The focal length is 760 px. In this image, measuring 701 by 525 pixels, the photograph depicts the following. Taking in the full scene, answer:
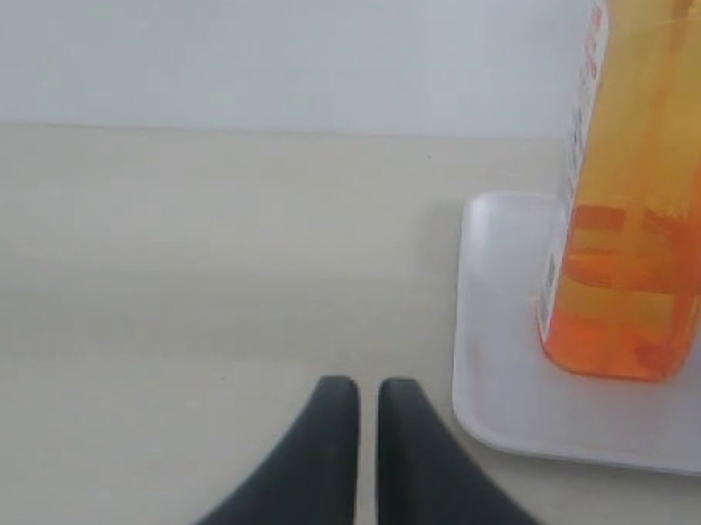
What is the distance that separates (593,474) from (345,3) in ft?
1.397

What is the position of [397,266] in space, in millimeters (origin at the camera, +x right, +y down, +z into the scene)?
(31, 3, 504)

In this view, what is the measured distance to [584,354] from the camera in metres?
0.400

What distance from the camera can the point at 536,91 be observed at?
2.152ft

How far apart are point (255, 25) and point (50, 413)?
0.369 m

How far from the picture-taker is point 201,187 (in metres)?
0.598

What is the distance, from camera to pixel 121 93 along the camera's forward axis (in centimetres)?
66.7

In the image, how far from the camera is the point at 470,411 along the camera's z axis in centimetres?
38.0

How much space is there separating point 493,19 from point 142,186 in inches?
12.35

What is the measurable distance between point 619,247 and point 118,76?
0.467 m

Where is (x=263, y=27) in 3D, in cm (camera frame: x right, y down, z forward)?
(-7.2, -19.5, 63.2)

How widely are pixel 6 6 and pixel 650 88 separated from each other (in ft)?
1.724

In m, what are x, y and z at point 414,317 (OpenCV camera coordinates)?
(0.038, 0.033, 0.454)

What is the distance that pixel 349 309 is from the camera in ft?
1.516

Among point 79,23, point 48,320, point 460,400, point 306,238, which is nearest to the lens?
point 460,400

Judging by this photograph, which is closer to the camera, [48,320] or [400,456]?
[400,456]

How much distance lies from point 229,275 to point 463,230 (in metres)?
0.168

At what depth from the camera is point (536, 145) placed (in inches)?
26.25

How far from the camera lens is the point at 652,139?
33.3 centimetres

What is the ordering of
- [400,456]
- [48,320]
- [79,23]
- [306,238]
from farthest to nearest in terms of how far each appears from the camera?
1. [79,23]
2. [306,238]
3. [48,320]
4. [400,456]

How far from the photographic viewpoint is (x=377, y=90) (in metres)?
0.660

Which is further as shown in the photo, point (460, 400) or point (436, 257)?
point (436, 257)

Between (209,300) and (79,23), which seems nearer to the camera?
(209,300)
